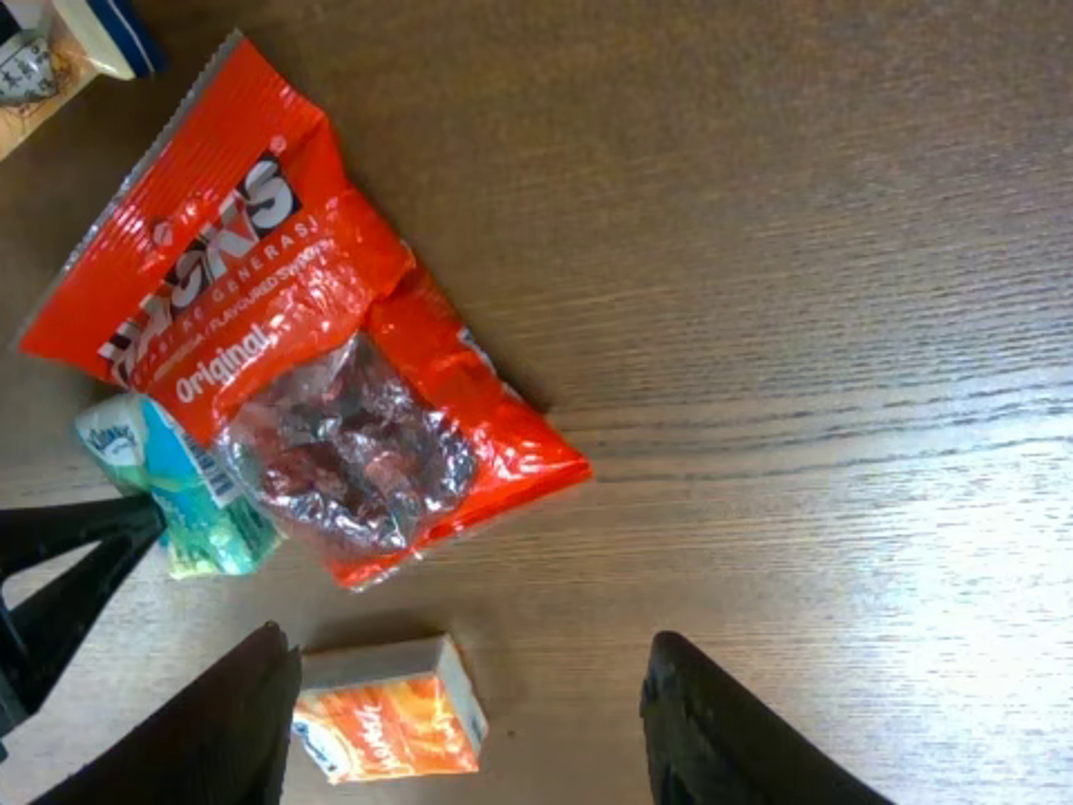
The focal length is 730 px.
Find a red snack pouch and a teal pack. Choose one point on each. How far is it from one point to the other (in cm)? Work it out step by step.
Red snack pouch: pixel (244, 300), depth ≈ 19.8 cm
Teal pack: pixel (220, 537), depth ≈ 26.1 cm
Offset across the image ≈ 8.2 cm
Depth offset = 26.1 - 19.8 = 6.3 cm
Distance = sqrt(offset across the image^2 + depth offset^2) = sqrt(8.2^2 + 6.3^2) = 10.3 cm
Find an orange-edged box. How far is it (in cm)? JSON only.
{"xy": [390, 723], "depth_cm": 28.7}
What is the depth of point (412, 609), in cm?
29.6
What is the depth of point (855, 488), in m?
0.239
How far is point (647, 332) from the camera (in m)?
0.231
